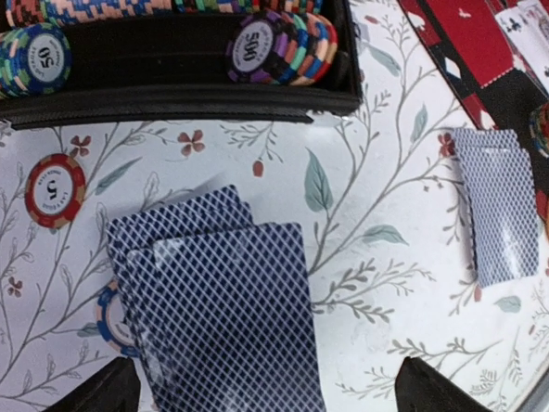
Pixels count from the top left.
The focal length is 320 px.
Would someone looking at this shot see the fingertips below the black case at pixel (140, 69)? yes
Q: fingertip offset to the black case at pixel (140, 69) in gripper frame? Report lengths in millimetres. left by 68, up by 96, forward by 104
